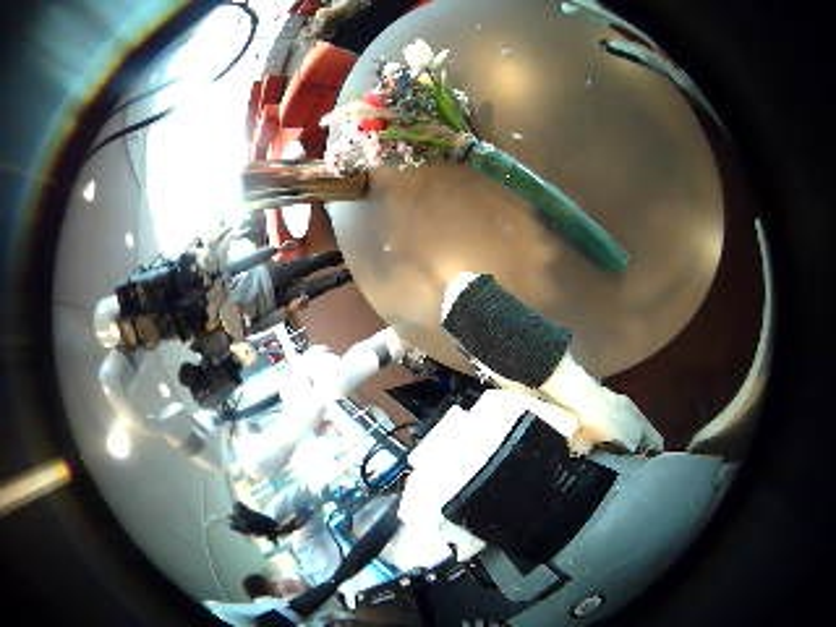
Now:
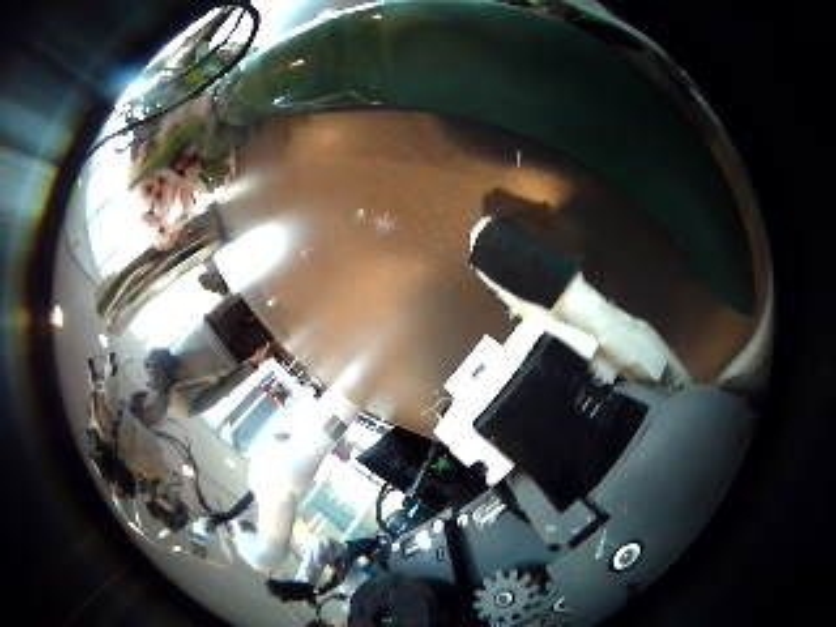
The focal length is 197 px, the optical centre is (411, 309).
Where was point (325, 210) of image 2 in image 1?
[487, 215]
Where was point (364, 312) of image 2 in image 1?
[480, 261]
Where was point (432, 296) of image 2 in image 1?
[517, 259]
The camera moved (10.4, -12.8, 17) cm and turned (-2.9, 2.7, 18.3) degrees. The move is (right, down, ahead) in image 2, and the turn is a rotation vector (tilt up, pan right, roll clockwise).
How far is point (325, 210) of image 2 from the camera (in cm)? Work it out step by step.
In image 1: (487, 215)
Lens distortion: too large to triangulate
Estimated depth: about 10.5 cm
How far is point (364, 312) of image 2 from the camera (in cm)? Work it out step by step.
In image 1: (480, 261)
Lens distortion: small
Without the rotation = (480, 261) rotated by (2.9, -2.7, -18.3) degrees = (451, 233)
Parallax in x = 451 - 364 = 87 px
Pixels from centre = 451 - 411 = 40 px
Depth = (focal length * move right - pixels from centre * move ahead) / parallax = (197 * 10.4 - 40 * 17) / 87 = (2048.8 - 680) / 87 = 1368.8 / 87 = 15.7 cm
